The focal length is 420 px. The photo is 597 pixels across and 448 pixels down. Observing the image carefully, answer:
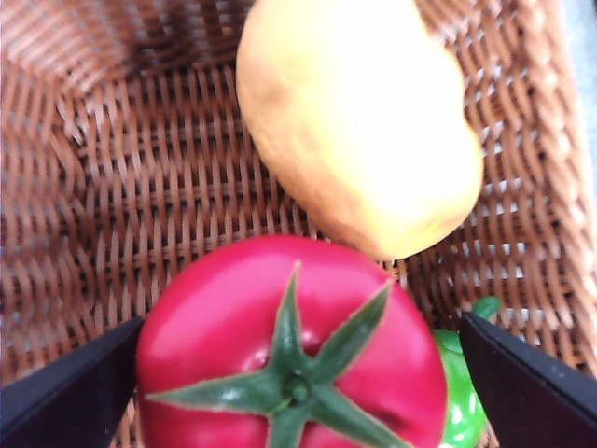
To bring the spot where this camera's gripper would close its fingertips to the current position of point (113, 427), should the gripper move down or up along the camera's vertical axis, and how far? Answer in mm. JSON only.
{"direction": "down", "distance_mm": 20}

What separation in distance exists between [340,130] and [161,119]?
96 mm

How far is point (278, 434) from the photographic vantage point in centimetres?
8.9

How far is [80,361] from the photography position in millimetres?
94

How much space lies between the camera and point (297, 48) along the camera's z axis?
11.4 cm

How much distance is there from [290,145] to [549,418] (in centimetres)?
8.9

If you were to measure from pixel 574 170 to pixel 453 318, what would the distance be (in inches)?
2.87

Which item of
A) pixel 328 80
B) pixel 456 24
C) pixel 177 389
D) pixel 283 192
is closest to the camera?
pixel 177 389

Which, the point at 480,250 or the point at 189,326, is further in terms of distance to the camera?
the point at 480,250

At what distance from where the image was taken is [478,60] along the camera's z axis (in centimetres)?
14.8

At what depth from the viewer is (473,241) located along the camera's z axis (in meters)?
0.157

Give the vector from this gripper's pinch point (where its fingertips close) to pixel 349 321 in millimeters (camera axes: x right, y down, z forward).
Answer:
(9, -8, -29)

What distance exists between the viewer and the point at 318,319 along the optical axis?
0.096 metres

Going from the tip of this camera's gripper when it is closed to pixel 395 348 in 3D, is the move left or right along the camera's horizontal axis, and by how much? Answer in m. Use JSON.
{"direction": "right", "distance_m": 0.020}

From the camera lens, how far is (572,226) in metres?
0.123

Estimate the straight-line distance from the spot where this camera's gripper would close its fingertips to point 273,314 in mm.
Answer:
31

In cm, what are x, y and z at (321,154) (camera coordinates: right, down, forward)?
(0.4, -2.0, 11.8)

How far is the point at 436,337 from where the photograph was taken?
15.1cm

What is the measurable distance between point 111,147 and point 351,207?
0.365ft

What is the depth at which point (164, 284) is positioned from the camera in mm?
173

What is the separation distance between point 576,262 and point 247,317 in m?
0.096

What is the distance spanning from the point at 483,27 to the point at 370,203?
7.7 cm

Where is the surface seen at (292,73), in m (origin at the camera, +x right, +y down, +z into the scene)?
(-0.004, -0.042, 0.117)

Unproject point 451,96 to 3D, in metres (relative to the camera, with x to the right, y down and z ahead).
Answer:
(0.043, -0.038, 0.125)

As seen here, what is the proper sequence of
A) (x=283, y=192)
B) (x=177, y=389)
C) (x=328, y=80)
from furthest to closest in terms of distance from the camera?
(x=283, y=192) → (x=328, y=80) → (x=177, y=389)

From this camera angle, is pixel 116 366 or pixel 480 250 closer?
pixel 116 366

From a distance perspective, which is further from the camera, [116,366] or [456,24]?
[456,24]
